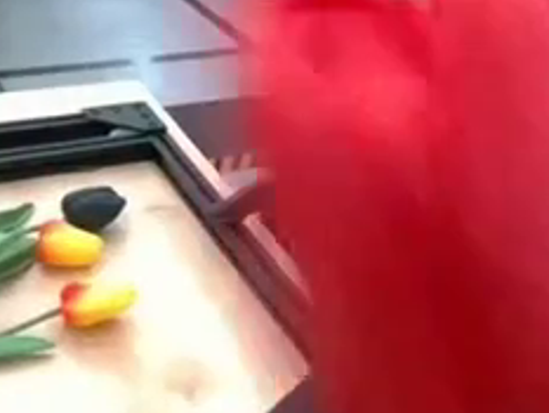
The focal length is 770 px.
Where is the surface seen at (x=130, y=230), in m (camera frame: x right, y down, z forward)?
(-0.110, 0.019, 0.630)

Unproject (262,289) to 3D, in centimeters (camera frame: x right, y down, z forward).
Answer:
(-0.6, 6.0, 56.0)

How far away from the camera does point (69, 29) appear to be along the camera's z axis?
3.482 meters

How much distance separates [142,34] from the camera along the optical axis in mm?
3505

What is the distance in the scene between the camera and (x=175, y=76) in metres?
3.118

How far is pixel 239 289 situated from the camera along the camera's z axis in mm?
569

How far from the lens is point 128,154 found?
0.721 metres

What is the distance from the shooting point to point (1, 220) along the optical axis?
0.616m

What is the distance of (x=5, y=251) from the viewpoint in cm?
57.2

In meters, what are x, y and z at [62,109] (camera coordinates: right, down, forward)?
(-0.196, -0.091, 0.772)

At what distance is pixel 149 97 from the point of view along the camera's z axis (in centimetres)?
80.9

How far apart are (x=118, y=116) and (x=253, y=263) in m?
0.249

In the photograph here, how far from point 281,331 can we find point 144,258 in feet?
0.426

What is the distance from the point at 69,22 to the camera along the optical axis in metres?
3.538
